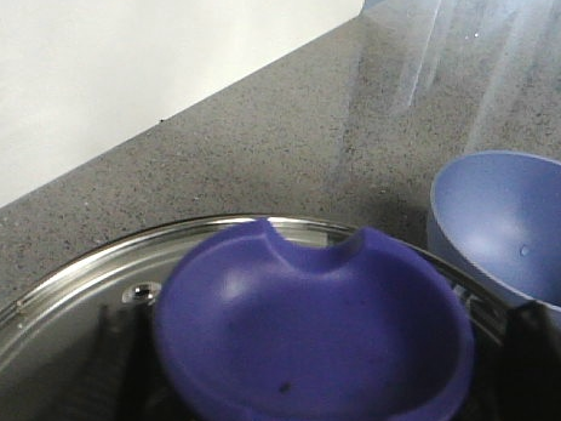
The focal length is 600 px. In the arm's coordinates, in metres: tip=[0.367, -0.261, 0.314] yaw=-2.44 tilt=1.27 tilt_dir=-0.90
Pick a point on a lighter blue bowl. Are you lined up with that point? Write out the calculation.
Lighter blue bowl: at (538, 229)
Going straight down, the gripper lands at: (326, 356)
Offset right in the image ~ 0.174 m
Offset up in the image ~ 0.245 m
Image right, in the arm's axes = (cos(yaw), sin(yaw)) = (cos(-2.44), sin(-2.44)) = (-0.764, -0.645)
Image up, in the arm's axes = (-sin(yaw), cos(yaw)) = (0.645, -0.764)
Move = offset right * image right + offset up * image up = 0.174 * (-0.764, -0.645) + 0.245 * (0.645, -0.764) = (0.025, -0.299) m
Target = tip + move = (0.367, -0.261) + (0.025, -0.299) = (0.392, -0.560) m
Length of the move = sqrt(0.025**2 + (-0.299)**2) = 0.300 m
Lined up (within 0.02 m)? 0.300 >= 0.02, so no
